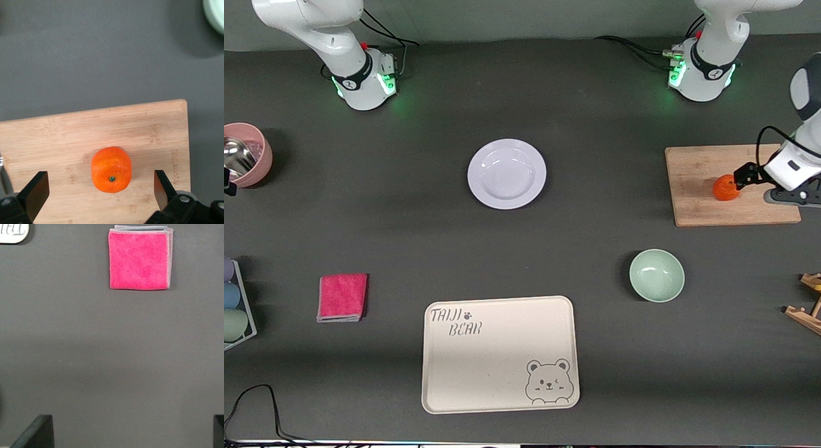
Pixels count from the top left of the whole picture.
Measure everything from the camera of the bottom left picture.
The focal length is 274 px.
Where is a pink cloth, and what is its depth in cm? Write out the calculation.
Pixel: (138, 259)
Opposite edges: (139, 289), (140, 226)
Size in the image = sqrt((140 - 139)**2 + (289 - 226)**2) = 63 px
Actual size ~ 12.4 cm
Depth = focal length * actual size / size in the image = 274 * 12.4 / 63 = 53.9 cm
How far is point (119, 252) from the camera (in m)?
0.538
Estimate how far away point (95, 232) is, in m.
0.550
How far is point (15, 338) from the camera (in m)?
0.604
